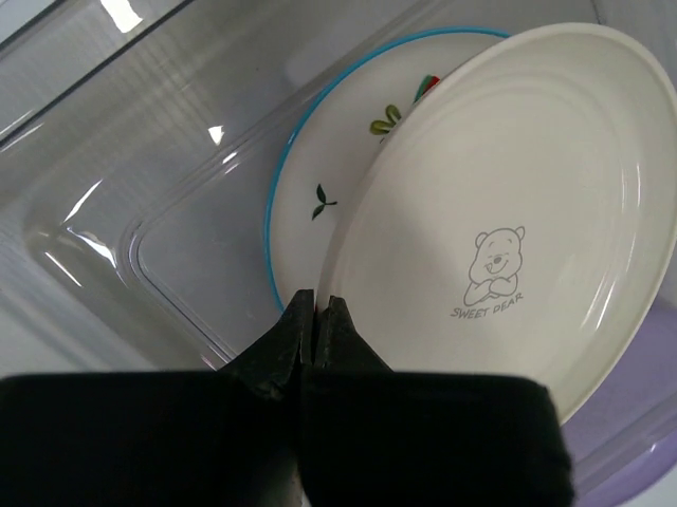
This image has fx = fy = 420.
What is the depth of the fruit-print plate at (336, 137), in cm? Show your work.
Real size ~ 14.8 cm
Opposite edges: (266, 258), (441, 28)
Size in the image = sqrt((441 - 266)**2 + (258 - 28)**2) = 289 px
Distance from the camera = focal length * real size / size in the image = 420 * 14.8 / 289 = 21.5 cm
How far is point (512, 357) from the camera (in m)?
0.208
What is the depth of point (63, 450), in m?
0.030
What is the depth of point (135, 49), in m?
0.183
